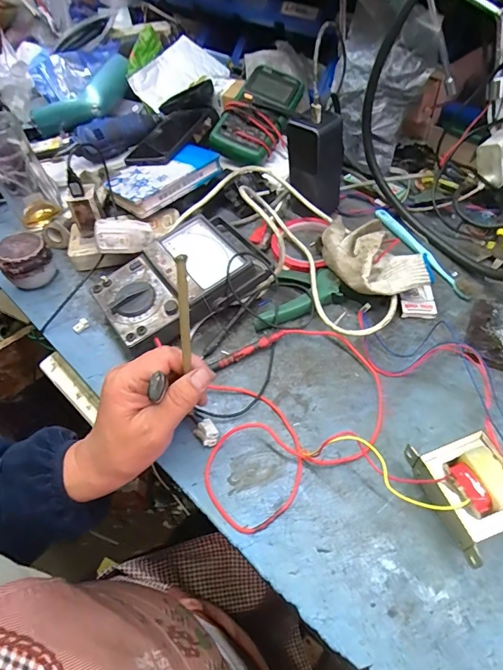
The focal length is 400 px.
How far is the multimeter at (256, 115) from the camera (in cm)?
63.2
